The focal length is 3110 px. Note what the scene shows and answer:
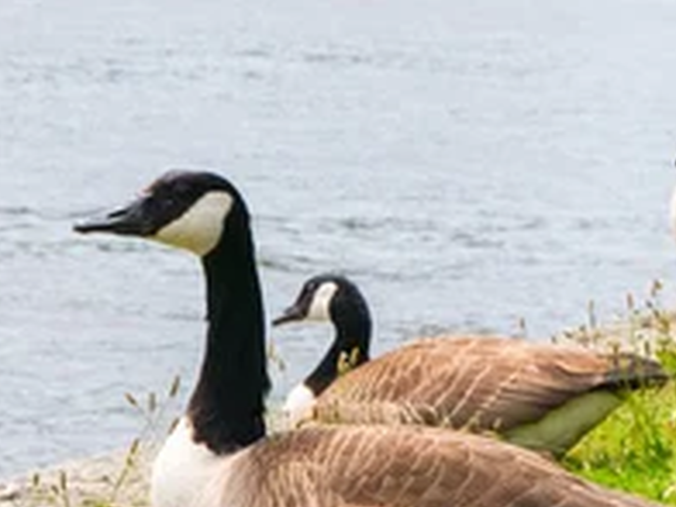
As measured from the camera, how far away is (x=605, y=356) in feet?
33.8

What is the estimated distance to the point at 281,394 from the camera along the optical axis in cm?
1506

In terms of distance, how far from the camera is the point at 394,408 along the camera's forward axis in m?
9.85

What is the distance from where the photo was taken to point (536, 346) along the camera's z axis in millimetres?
10338

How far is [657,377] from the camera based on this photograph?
10068mm

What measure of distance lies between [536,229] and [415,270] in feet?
8.87

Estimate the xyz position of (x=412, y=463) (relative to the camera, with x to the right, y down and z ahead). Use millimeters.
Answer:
(161, 456, 6735)

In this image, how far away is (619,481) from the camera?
34.4ft

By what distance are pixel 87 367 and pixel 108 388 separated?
662 mm

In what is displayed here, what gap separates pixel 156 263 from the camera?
21.5 m

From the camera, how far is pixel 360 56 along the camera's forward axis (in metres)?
37.7

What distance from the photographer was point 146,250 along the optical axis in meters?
22.2

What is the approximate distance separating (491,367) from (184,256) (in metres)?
12.2

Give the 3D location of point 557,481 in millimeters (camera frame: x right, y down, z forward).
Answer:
(474, 493, 6738)

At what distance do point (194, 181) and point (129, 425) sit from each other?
811 centimetres

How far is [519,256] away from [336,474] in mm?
15230

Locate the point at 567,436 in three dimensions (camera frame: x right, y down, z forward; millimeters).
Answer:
(748, 597, 10158)
